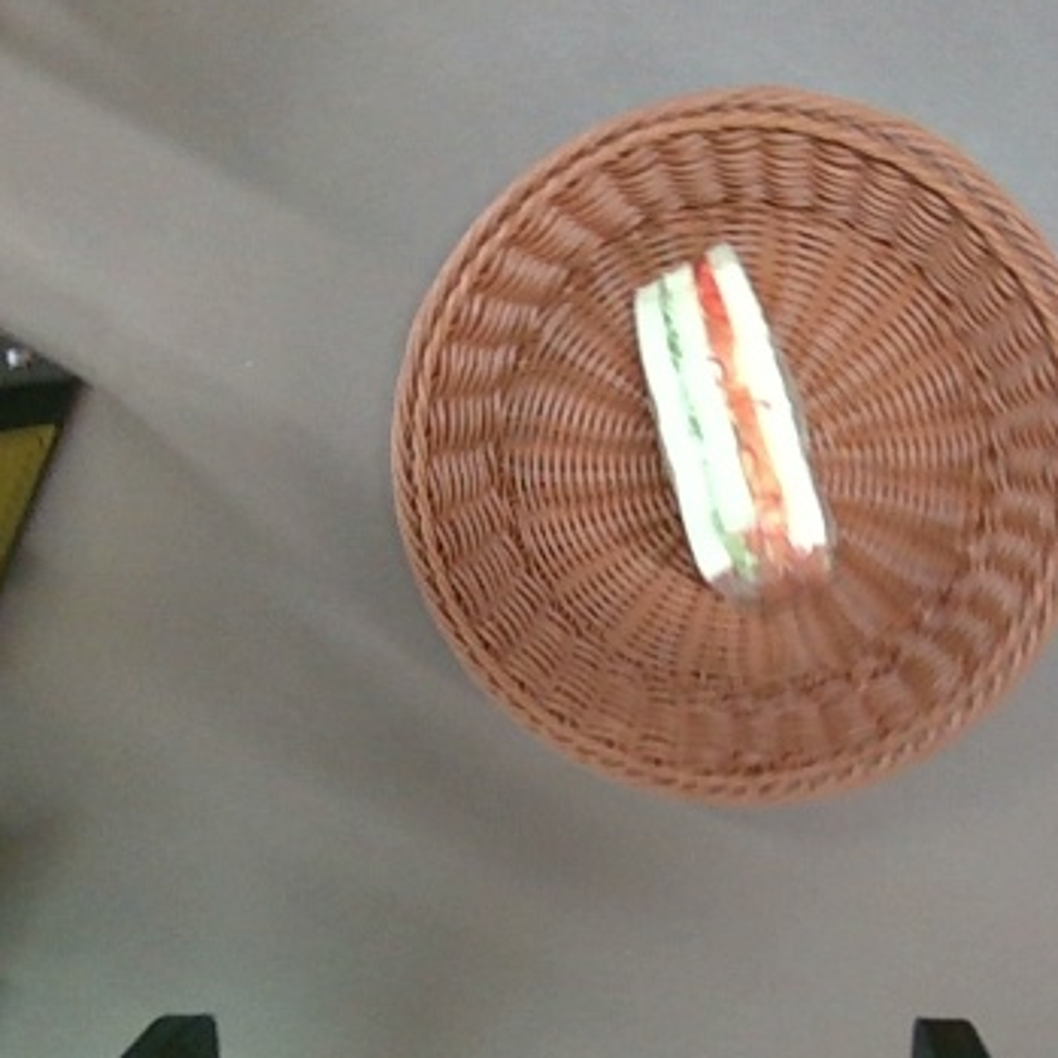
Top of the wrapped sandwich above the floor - 130 millimetres
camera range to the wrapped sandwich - 422 millimetres
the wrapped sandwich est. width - 53 millimetres
